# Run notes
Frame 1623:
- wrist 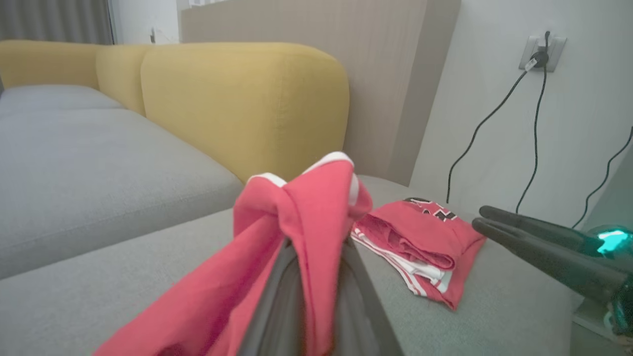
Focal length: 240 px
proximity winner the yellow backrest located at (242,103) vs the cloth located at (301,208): The cloth
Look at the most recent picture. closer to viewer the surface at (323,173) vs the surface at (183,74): The surface at (323,173)
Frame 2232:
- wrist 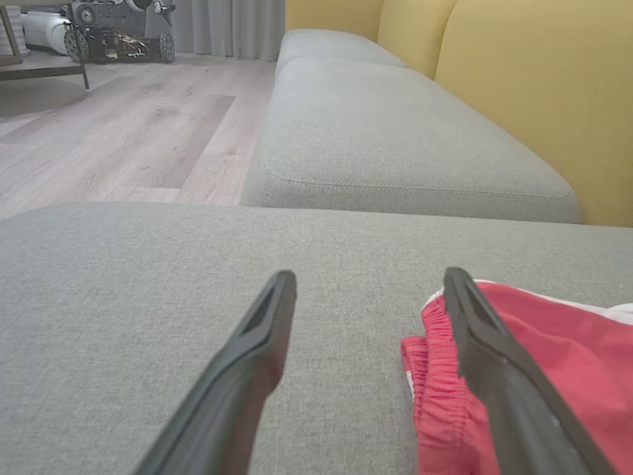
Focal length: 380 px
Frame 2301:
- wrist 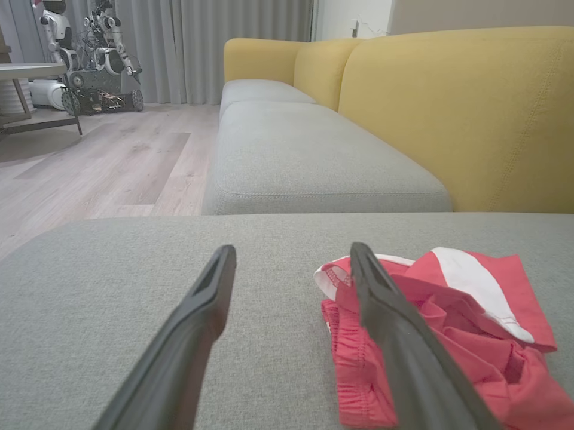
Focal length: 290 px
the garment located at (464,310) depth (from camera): 176 mm
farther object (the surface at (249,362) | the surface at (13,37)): The surface at (13,37)
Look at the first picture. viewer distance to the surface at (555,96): 637 mm
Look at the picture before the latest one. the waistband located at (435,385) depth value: 157 mm
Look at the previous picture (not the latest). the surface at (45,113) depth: 1755 mm
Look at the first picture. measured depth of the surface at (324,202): 80 mm
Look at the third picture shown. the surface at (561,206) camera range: 630 mm
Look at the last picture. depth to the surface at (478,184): 649 mm
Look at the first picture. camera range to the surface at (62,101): 1218 mm
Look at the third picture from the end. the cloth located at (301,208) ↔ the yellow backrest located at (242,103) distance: 636 mm
